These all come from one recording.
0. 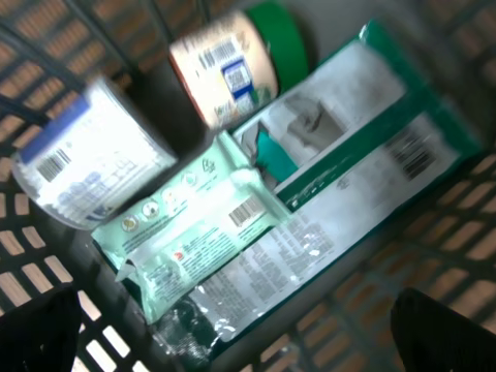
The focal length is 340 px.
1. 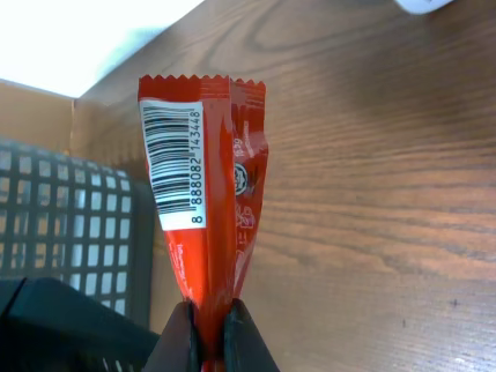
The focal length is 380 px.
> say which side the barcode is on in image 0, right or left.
Right.
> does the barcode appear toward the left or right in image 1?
Left.
